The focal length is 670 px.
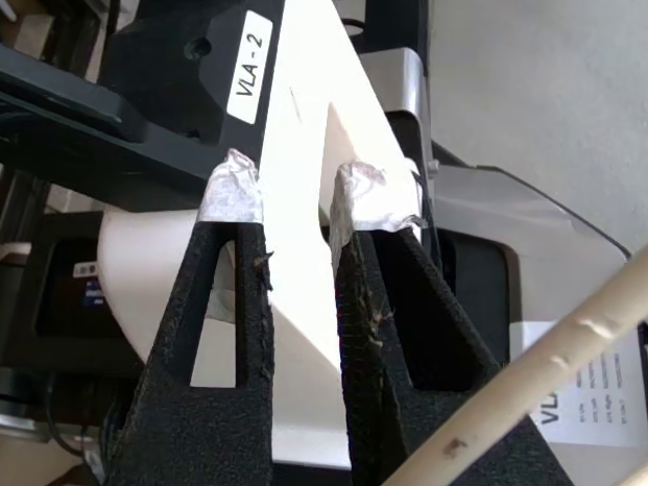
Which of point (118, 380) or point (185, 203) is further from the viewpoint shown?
point (118, 380)

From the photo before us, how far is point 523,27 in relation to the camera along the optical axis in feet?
3.498

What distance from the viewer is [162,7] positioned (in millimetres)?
227

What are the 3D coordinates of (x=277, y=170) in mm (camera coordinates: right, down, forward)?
(-16, -24, 221)

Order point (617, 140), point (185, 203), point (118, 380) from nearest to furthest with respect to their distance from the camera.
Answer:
point (185, 203)
point (118, 380)
point (617, 140)

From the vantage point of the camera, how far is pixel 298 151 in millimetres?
241

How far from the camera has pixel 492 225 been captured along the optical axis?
0.686 m

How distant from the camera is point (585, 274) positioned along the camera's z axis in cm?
63.7

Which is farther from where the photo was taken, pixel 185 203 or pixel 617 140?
pixel 617 140

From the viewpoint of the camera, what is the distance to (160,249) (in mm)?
213

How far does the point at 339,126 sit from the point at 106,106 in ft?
0.485

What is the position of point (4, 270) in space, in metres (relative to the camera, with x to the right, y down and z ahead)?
(-0.313, 0.028, 0.634)

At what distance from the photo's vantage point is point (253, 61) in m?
0.217

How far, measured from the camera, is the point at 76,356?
0.443m

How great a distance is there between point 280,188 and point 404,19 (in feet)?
1.095

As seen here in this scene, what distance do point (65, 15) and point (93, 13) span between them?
0.059m

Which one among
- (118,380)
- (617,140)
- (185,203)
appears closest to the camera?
(185,203)

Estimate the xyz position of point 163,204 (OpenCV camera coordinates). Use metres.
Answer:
(-0.051, -0.012, 0.209)

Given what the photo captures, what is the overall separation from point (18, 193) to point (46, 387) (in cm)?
82.7

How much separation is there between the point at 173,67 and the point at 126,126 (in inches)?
1.66

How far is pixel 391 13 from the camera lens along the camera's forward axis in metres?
0.516

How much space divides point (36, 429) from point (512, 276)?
1.534ft

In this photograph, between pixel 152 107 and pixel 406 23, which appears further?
pixel 406 23
